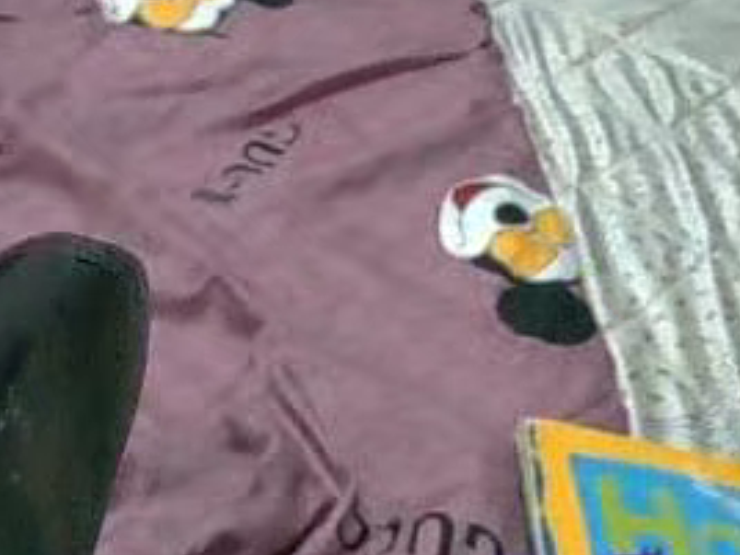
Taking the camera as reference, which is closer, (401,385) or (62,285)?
(62,285)

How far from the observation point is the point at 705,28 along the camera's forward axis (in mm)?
854

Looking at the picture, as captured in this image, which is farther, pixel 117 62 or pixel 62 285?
pixel 117 62

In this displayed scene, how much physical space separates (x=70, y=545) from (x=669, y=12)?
0.855 meters

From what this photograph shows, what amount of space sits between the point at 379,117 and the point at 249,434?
306 millimetres

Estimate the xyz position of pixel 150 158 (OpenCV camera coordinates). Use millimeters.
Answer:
(-121, -66, 632)

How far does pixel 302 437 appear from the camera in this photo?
448 mm

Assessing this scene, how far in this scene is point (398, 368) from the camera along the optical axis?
526 mm

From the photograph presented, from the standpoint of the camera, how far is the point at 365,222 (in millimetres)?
606

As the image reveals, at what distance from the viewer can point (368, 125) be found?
2.208 feet

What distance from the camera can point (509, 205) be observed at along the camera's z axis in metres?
0.633

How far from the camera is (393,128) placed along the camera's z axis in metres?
0.674

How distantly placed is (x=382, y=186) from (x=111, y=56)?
210 millimetres

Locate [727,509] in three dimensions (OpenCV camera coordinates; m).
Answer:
(0.154, 0.100, 0.481)

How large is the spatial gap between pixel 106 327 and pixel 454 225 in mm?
523

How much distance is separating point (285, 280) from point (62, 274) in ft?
1.565

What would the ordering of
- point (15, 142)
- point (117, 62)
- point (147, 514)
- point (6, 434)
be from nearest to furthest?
1. point (6, 434)
2. point (147, 514)
3. point (15, 142)
4. point (117, 62)

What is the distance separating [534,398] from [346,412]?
0.328ft

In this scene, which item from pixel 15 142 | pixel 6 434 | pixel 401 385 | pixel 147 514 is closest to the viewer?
pixel 6 434

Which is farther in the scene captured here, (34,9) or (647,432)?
(34,9)

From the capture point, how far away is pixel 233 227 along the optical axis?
59.2 cm

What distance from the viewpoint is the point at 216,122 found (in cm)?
66.6

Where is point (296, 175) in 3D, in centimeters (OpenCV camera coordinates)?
(-4.0, -5.7, 63.3)
